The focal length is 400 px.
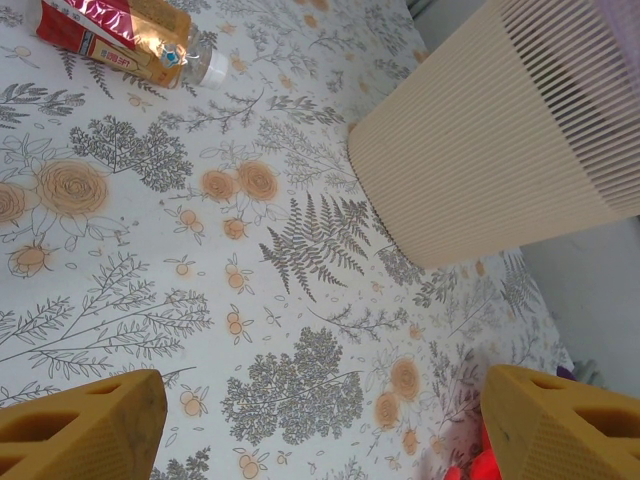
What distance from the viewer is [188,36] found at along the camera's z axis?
0.295m

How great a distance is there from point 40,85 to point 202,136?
0.383 feet

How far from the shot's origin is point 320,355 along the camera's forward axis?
0.334 metres

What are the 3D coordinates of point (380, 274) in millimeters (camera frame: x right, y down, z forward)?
(68, 36, 416)

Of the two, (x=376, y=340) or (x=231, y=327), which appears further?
(x=376, y=340)

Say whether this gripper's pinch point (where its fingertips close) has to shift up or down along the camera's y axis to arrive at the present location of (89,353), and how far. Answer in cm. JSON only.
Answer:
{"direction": "down", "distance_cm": 3.3}

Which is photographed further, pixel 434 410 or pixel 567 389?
pixel 434 410

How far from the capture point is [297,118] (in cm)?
42.2

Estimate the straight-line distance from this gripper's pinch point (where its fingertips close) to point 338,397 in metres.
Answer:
0.256

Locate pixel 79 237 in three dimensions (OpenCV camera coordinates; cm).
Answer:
(-15.2, -0.2, 25.1)

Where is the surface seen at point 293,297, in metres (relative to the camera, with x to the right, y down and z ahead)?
(-0.019, 0.049, 0.338)

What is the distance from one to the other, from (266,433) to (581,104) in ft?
1.068

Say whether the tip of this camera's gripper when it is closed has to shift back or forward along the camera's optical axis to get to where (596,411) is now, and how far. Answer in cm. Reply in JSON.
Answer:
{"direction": "back", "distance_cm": 2.4}

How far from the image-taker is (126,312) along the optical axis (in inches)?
9.95

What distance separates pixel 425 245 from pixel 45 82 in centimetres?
36.1

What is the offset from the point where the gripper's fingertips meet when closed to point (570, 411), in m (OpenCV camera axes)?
(0.042, -0.005, -0.026)

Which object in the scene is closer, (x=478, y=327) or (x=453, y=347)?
(x=453, y=347)

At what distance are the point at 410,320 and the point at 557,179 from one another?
19.6cm

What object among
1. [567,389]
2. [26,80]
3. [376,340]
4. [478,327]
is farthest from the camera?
[478,327]

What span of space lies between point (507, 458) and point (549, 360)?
602mm

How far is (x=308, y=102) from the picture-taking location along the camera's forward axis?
442 mm

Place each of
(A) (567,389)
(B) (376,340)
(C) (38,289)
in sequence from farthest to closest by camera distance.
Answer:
(B) (376,340) → (C) (38,289) → (A) (567,389)

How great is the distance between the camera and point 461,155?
1.136 feet

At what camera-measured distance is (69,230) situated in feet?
0.816

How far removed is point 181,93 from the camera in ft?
1.114

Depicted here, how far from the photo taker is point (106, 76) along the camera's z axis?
0.988 feet

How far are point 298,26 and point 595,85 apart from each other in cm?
34.3
